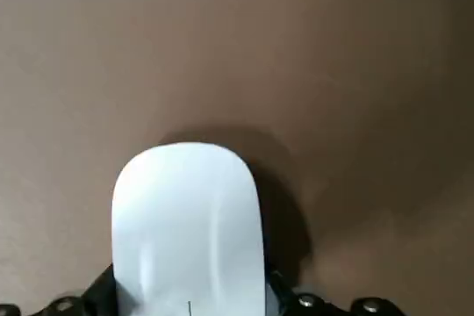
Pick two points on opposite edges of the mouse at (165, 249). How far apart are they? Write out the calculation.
Actual size ≈ 6.0 cm
Endpoints: (113, 252), (263, 245)
Size in the image = sqrt((263 - 113)^2 + (252 - 245)^2) = 150 px
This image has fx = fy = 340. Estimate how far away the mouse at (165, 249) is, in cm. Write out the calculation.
Distance = focal length * actual size / size in the image = 340 * 6.0 / 150 = 13.6 cm
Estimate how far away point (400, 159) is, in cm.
14.7
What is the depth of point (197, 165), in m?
0.135
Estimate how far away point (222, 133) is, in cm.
14.4
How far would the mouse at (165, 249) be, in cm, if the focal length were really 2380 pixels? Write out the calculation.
Distance = focal length * actual size / size in the image = 2380 * 6.0 / 150 = 95.2 cm
